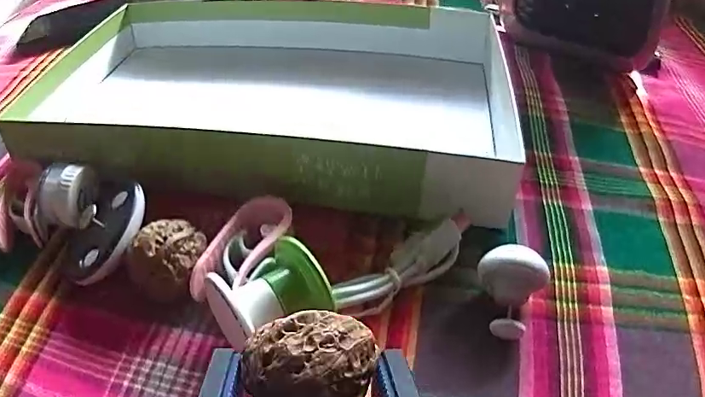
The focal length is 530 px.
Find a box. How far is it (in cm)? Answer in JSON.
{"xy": [384, 108], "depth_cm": 26.6}
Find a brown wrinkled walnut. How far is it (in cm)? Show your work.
Location: (308, 367)
Edge pixels: (245, 349), (366, 388)
Size in pixels = √((366 − 245)² + (388 − 349)²) = 127 px
Real size ≈ 2.7 cm
Depth = focal length × real size / size in pixels = 530 × 2.7 / 127 = 11.3 cm
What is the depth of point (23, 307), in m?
0.188
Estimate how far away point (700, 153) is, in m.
0.240
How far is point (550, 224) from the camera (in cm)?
20.6
